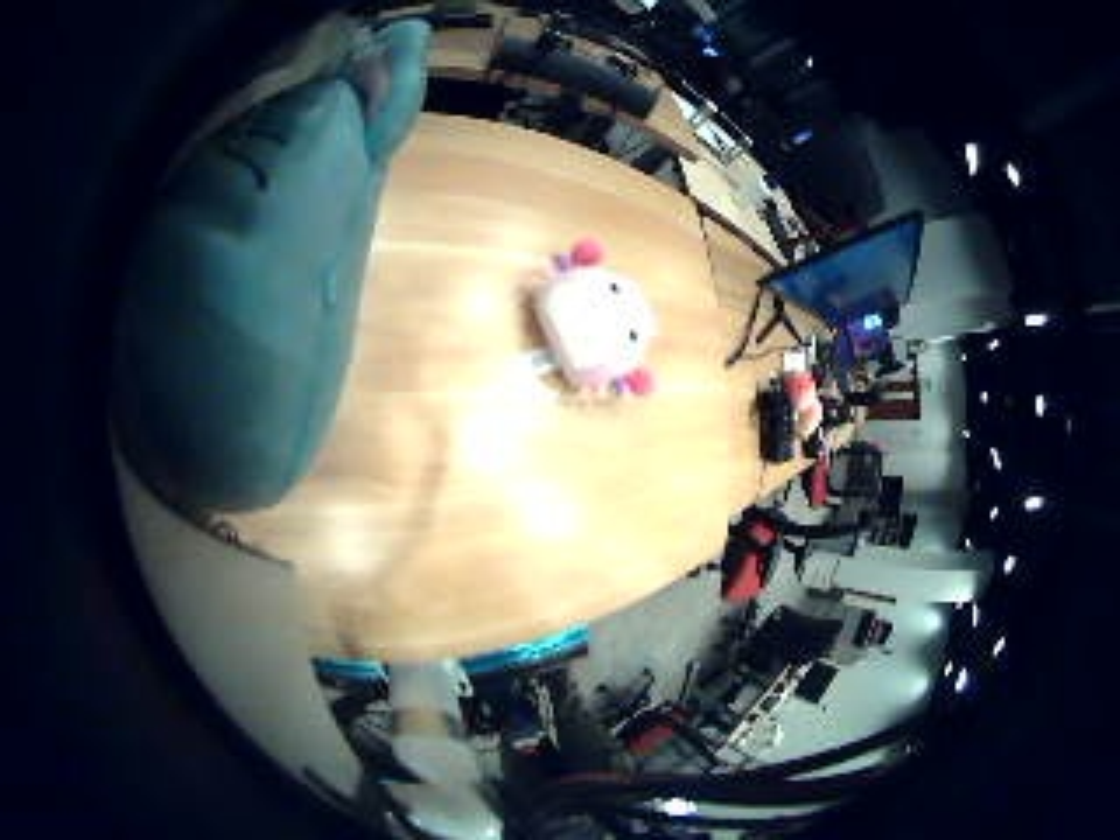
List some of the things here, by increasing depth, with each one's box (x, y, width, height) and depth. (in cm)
white pink plush toy: [532, 238, 126, 158]; 23.5 cm
white pink plush toy: [784, 371, 38, 67]; 61.3 cm
red office chair: [721, 508, 140, 94]; 87.9 cm

